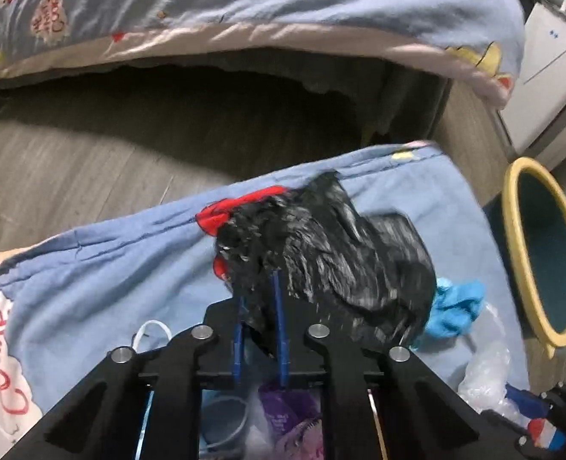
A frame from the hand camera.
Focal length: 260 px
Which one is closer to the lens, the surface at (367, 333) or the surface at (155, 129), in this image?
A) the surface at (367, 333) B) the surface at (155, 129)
A) the surface at (367, 333)
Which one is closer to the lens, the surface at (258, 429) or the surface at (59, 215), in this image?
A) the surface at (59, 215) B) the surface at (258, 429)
B) the surface at (258, 429)
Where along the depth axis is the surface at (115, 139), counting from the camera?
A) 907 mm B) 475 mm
B) 475 mm
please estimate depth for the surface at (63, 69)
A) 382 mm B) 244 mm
A) 382 mm
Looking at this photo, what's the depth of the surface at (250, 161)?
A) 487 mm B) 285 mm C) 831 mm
A) 487 mm
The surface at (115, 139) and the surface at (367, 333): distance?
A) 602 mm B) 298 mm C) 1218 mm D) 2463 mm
A) 602 mm
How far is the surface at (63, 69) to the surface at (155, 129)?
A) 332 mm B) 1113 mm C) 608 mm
A) 332 mm
